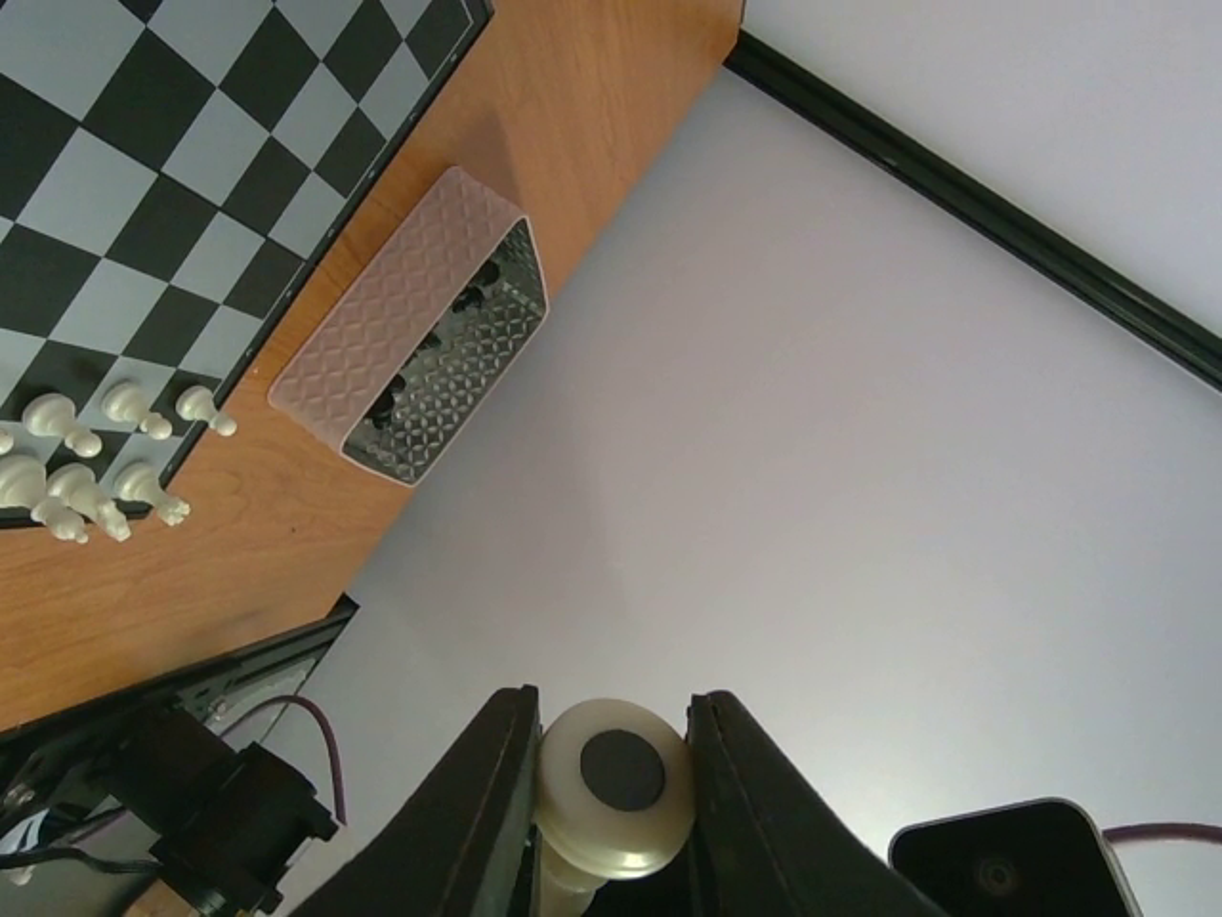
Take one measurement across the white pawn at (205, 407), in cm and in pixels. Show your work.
Actual span ≈ 2.3 cm
Edge pixels: (180, 396), (234, 420)
Span in the image = √((234 - 180)² + (420 - 396)²) = 59 px
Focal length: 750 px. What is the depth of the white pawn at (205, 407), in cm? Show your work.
Distance = focal length × actual span / span in the image = 750 × 2.3 / 59 = 29.2 cm
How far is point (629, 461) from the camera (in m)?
0.794
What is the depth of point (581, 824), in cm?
8.0
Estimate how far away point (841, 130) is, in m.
0.781
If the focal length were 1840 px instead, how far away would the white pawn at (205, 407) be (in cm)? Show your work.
Distance = focal length × actual span / span in the image = 1840 × 2.3 / 59 = 71.7 cm
